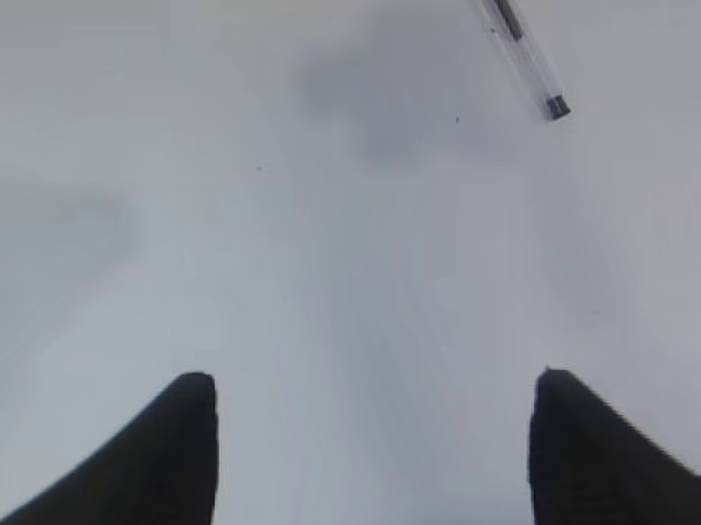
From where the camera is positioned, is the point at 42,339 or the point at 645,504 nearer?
the point at 645,504

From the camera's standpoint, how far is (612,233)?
1.012 ft

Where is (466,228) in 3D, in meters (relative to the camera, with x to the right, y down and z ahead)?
(0.048, -0.014, 0.302)

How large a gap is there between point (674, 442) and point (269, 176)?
0.665 feet

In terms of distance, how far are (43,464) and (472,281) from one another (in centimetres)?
18.0

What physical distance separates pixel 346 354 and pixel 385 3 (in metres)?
0.144

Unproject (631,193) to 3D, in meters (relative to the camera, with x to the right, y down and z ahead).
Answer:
(0.119, -0.029, 0.309)

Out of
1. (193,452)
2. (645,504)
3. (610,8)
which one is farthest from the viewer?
(610,8)

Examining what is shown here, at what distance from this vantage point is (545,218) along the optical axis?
1.001 ft

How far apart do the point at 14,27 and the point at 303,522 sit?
222 mm

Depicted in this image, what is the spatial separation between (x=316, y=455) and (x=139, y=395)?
0.073 m

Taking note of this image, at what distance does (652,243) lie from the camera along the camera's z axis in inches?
12.22

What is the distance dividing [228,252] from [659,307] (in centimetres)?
18.2

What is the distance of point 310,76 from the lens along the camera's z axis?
29.4 centimetres

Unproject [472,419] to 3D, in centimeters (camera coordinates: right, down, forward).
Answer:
(5.0, 6.4, 30.3)

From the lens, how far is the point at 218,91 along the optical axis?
0.951ft

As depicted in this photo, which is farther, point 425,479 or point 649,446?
point 425,479

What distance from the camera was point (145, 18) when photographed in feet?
0.939

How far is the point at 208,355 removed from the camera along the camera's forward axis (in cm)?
29.1

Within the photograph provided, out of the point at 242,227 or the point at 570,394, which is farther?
the point at 242,227

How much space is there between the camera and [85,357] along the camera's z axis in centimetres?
28.6

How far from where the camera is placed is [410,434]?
0.985 ft

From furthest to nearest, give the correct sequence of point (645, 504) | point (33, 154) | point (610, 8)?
point (610, 8), point (33, 154), point (645, 504)
